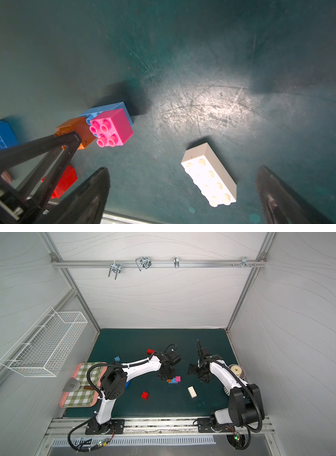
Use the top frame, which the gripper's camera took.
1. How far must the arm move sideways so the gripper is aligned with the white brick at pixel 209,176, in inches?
That's 1.3 inches right.
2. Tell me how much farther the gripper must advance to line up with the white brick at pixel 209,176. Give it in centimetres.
That'd be 4.5 centimetres.
